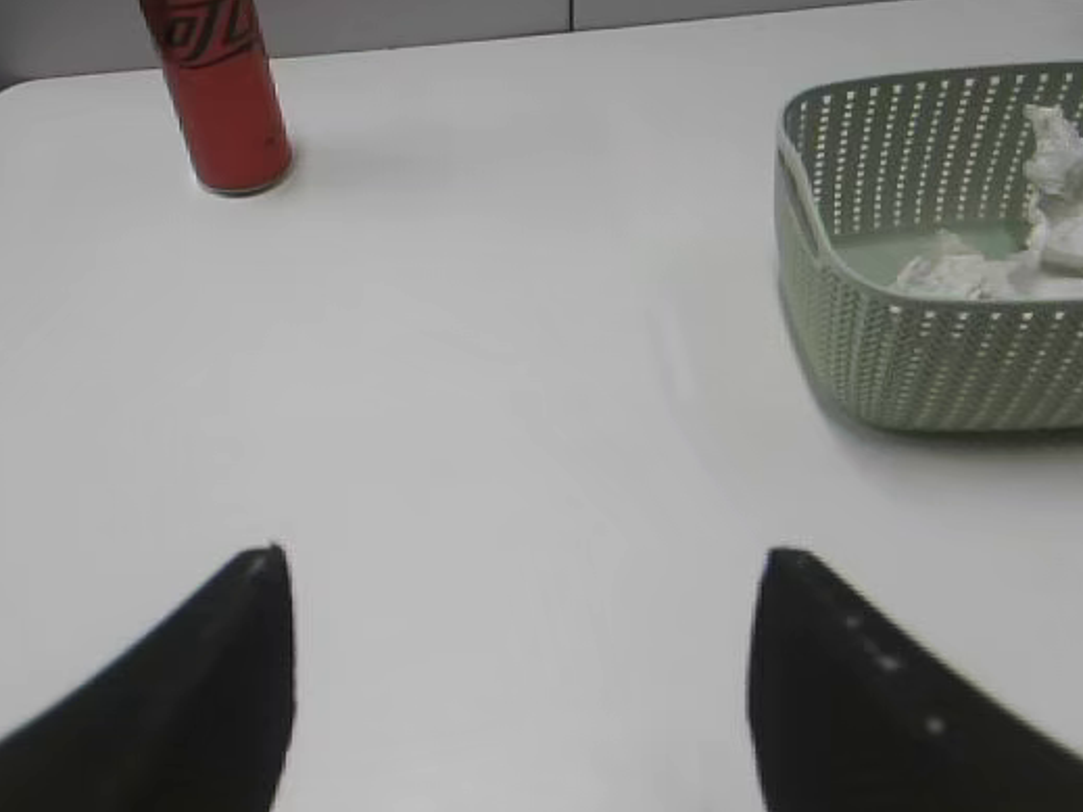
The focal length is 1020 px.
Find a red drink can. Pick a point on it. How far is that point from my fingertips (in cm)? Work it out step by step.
Where the fingertips would meet: at (520, 653), depth ~ 12.0 cm
Red drink can: at (209, 53), depth ~ 50.7 cm
Ahead = object depth - fingertip depth = 50.7 - 12.0 = 38.7 cm
Right of the fingertips ~ -14.4 cm
Down from the fingertips ~ -18.1 cm
Distance = sqrt(ahead**2 + right**2 + down**2) = sqrt(38.7**2 + (-14.4)**2 + (-18.1)**2) = 45.1 cm
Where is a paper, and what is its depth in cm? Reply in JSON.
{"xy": [1069, 228], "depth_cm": 47.8}
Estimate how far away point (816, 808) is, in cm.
9.8
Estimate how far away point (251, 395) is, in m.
0.46
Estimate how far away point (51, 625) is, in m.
0.39
